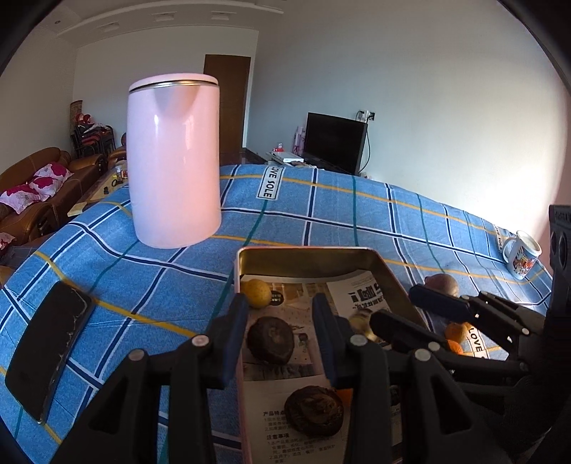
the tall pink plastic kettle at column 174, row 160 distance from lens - 212 millimeters
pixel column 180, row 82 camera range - 163 millimeters
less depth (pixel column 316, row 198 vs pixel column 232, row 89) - pixel column 316, row 198
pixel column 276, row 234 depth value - 315 millimeters
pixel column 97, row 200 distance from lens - 1054 millimeters
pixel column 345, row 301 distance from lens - 217 millimeters
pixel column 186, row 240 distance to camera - 268 millimeters
